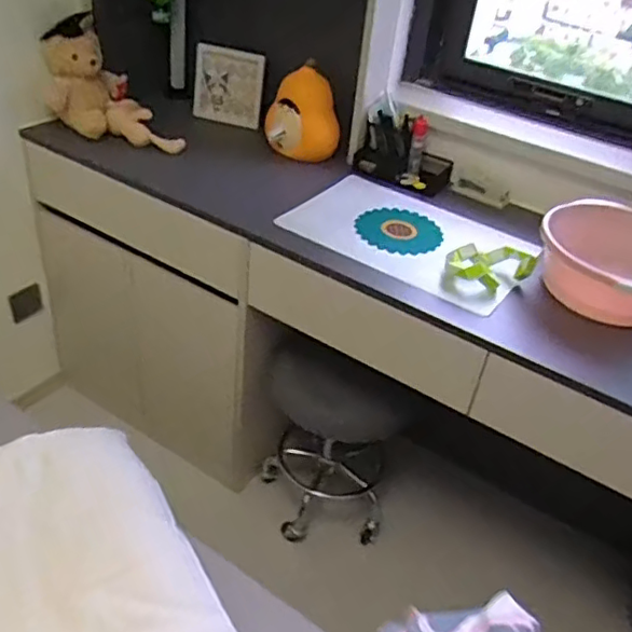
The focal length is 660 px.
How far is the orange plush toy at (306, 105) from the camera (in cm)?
142.9
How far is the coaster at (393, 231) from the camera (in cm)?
127.6
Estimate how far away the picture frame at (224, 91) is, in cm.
158.1
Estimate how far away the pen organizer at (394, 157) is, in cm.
142.0
